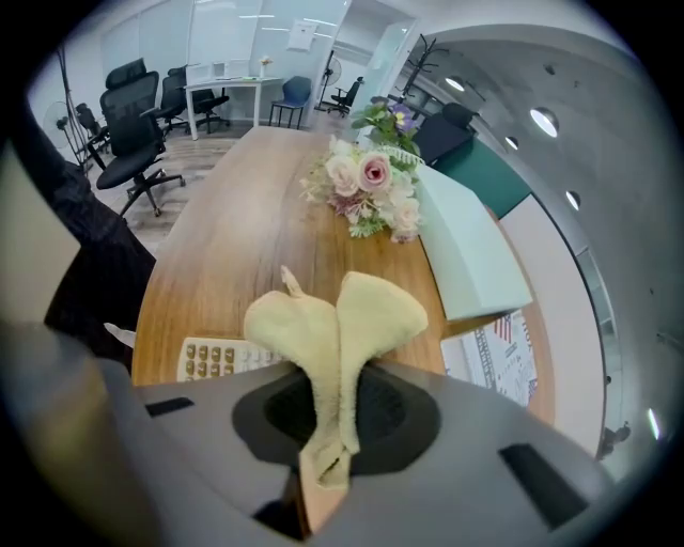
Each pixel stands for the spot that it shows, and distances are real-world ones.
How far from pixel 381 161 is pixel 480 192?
1079 millimetres

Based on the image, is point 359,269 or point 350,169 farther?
point 359,269

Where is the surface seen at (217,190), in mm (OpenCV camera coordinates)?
(-183, -120, 185)

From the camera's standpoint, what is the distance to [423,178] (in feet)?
0.84

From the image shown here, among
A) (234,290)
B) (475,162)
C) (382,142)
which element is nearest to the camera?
(234,290)

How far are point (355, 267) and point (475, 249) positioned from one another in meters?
0.19

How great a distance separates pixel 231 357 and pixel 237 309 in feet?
0.14

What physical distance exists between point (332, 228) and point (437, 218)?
0.16 metres

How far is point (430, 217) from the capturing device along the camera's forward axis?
0.23 meters

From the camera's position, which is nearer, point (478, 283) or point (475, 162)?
point (478, 283)

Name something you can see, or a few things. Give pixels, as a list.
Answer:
- yellow cloth [344, 317]

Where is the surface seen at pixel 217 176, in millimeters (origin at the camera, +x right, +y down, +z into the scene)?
(-201, -154, 196)

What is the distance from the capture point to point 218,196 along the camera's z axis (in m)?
0.18

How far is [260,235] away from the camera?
174mm

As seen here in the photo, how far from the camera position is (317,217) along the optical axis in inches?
8.33

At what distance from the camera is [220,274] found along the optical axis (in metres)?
0.14

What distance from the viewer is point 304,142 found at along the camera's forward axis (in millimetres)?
309

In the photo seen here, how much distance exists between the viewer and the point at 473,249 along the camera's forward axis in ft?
0.66
